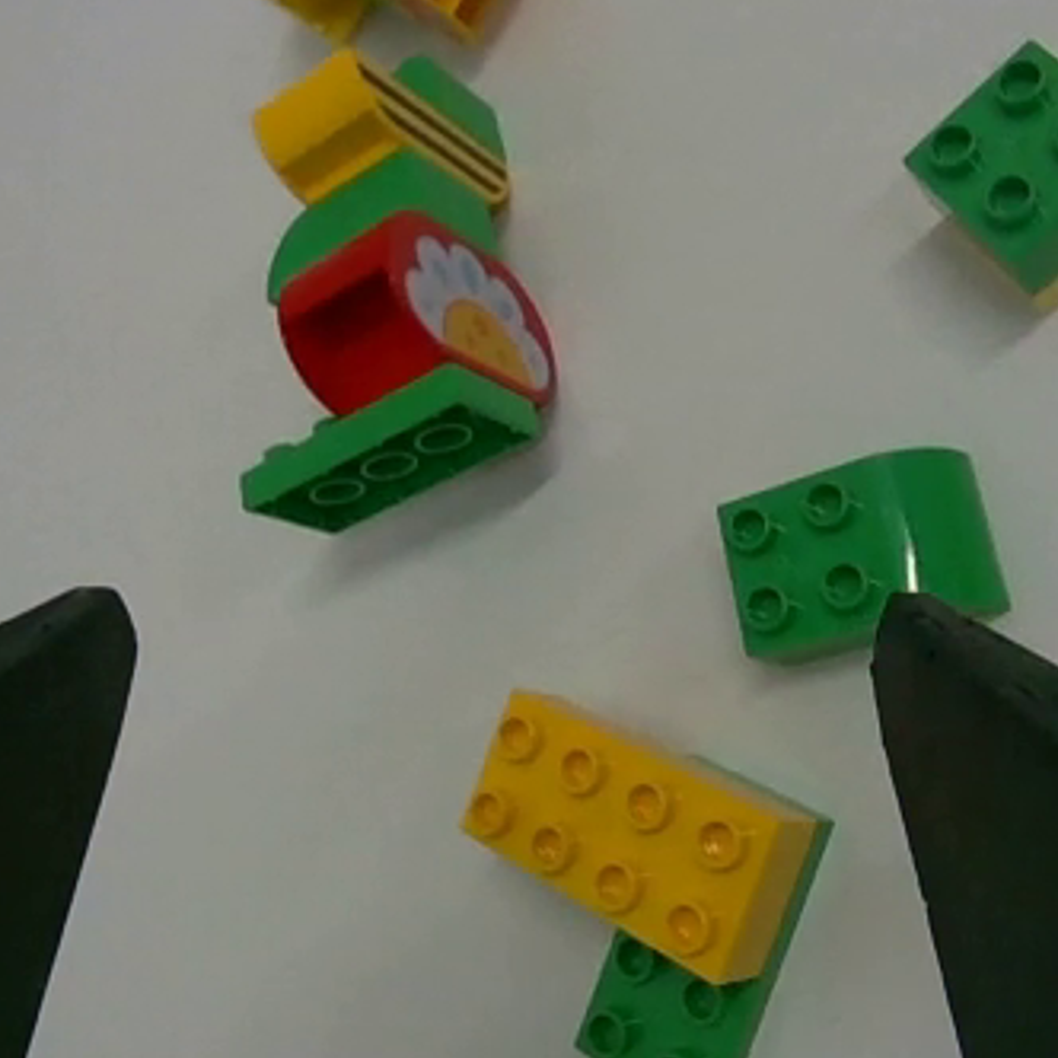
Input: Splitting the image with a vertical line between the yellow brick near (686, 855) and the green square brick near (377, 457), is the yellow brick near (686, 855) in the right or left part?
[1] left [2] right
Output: 2
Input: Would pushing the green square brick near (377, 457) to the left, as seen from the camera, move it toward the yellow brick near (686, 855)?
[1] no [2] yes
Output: 1
